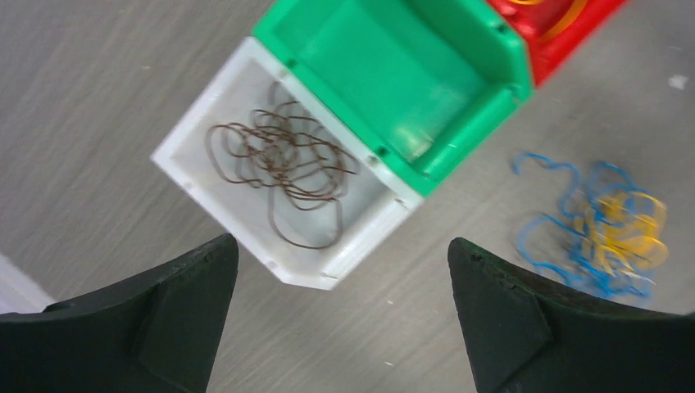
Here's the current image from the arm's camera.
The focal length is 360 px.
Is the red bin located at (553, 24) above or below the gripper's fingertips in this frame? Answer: In the frame, the red bin located at (553, 24) is above the gripper's fingertips.
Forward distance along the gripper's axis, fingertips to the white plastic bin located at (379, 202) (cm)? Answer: 11.4 centimeters in the pointing direction.
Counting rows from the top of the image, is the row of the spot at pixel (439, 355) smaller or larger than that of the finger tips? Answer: The row number is larger for the spot at pixel (439, 355).
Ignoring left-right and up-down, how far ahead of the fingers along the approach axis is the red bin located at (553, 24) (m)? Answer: 0.203 meters from the fingertips.
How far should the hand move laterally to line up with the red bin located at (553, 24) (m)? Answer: About 0.166 meters right, I think.
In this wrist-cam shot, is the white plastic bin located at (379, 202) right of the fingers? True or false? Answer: True
